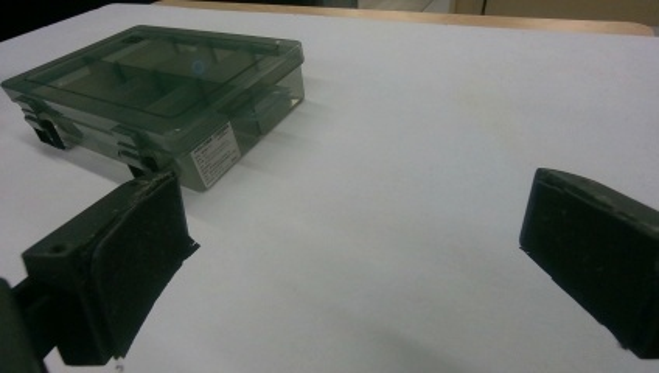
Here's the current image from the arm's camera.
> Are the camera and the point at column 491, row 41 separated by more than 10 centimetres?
Yes
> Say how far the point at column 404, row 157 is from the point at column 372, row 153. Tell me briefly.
~2.2 centimetres
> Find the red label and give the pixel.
I can't see the red label here.
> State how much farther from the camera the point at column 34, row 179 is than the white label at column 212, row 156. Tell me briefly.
About 3.2 centimetres.
